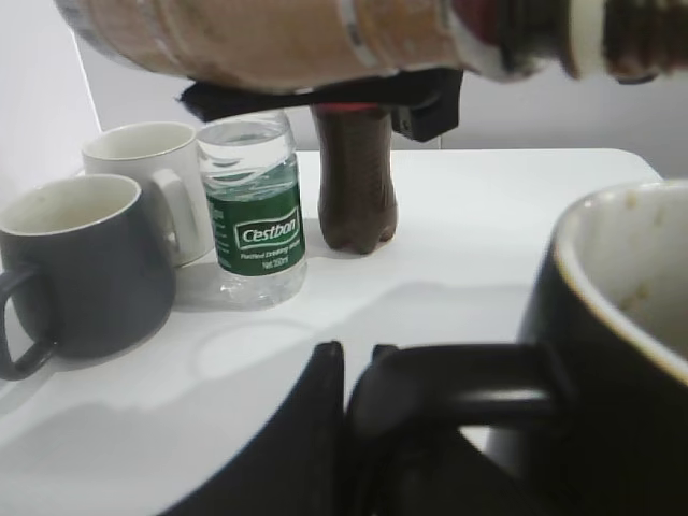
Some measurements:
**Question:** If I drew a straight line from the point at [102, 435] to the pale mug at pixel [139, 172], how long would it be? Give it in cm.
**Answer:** 16.6

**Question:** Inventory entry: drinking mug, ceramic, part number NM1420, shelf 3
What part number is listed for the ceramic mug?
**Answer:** NM1420

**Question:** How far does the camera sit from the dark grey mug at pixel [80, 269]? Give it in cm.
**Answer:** 27.9

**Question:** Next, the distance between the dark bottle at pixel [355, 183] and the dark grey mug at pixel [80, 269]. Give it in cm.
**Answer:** 18.1

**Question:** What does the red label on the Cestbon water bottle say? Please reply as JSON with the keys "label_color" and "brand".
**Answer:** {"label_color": "green, not red", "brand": "Cestbon"}

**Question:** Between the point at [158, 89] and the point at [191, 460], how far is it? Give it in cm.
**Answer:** 46.3

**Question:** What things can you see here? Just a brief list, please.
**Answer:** Mugs, a water bottle, a dark bottle, black gripper parts

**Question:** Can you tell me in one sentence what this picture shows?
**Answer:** A close-up view over a white table with mugs and drink bottles on it, with black gripper parts and a blurry object close to the camera.

